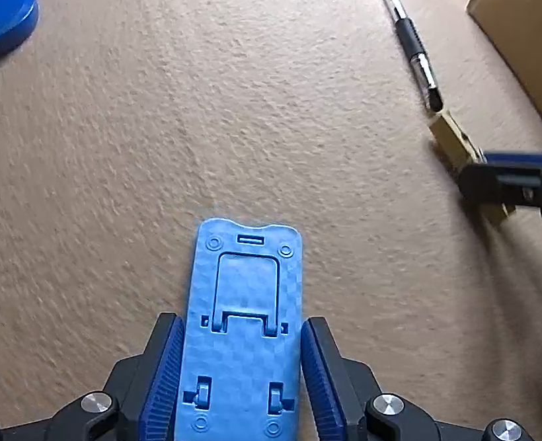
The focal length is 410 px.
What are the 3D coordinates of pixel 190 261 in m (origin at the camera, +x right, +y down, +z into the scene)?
(-0.028, 0.014, 0.140)

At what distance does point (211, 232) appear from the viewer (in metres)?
0.139

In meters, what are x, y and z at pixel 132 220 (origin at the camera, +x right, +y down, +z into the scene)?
(-0.049, 0.000, 0.140)

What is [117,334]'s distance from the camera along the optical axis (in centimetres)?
12.4

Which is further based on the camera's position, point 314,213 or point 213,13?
point 213,13

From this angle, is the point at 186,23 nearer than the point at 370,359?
No

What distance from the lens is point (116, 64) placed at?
16.3cm

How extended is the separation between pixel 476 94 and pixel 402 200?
0.359 feet

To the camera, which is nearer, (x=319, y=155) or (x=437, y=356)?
(x=437, y=356)

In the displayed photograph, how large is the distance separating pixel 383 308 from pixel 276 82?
0.110 metres

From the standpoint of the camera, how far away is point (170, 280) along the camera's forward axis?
0.136 m

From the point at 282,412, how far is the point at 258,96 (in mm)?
129

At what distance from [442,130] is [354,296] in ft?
0.311

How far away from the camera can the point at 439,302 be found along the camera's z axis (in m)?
0.160

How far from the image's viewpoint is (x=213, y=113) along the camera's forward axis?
16.5 cm

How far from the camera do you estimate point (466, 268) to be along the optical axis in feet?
0.558

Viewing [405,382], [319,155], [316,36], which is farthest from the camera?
[316,36]

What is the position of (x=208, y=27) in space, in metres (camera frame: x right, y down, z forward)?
(-0.030, -0.096, 0.185)

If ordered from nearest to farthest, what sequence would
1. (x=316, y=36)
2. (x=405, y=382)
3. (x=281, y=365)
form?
(x=281, y=365), (x=405, y=382), (x=316, y=36)

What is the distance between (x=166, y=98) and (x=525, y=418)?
8.72 inches

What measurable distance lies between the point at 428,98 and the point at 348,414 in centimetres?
17.1

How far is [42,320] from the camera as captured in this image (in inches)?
4.66

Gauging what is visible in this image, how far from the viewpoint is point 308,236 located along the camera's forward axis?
0.510 feet
